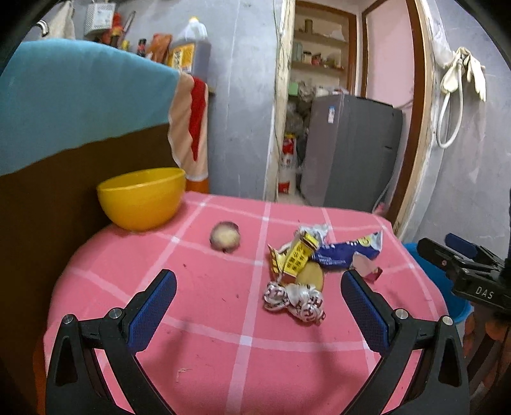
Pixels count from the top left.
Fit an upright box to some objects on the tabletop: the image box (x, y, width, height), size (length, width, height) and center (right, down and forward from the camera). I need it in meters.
- brown white hair scrunchie: [263, 281, 62, 44], [0.055, 0.021, 0.029], [0.033, 0.082, 0.149] m

